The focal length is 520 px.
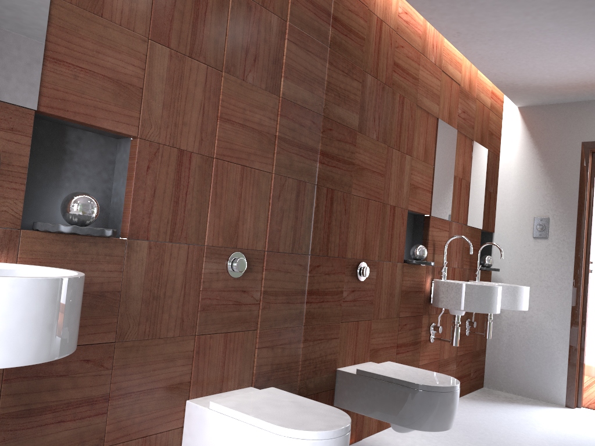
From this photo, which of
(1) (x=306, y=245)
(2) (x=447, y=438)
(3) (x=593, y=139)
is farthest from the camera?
(1) (x=306, y=245)

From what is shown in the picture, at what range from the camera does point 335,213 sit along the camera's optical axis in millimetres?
2248

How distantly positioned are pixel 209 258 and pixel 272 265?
34 centimetres

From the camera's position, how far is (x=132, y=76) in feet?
5.21

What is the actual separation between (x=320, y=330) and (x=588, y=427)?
104 centimetres

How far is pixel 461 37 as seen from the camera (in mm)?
1967

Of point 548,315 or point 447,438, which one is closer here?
point 548,315

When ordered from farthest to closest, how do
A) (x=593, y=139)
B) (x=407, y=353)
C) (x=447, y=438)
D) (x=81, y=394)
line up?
(x=407, y=353)
(x=447, y=438)
(x=593, y=139)
(x=81, y=394)

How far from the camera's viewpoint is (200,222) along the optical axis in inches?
71.7

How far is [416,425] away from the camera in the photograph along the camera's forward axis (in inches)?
75.6

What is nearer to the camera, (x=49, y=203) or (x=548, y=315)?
(x=49, y=203)

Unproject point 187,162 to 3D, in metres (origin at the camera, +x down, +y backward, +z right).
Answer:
(-0.21, -1.77, -0.38)

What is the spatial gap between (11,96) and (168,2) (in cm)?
62

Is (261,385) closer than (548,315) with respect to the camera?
No

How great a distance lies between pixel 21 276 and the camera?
4.17 ft

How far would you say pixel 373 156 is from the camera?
2.16 metres

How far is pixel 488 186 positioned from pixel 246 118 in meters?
0.93

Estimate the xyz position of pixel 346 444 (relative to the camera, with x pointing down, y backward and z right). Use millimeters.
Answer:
(690, -1603, 151)

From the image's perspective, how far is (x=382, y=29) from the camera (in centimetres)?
219

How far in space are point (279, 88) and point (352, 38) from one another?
17.6 inches

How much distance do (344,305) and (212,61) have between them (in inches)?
43.5

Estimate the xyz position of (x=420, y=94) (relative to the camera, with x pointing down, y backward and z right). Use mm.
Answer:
(-509, -2047, 491)

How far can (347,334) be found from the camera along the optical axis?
2.15 meters
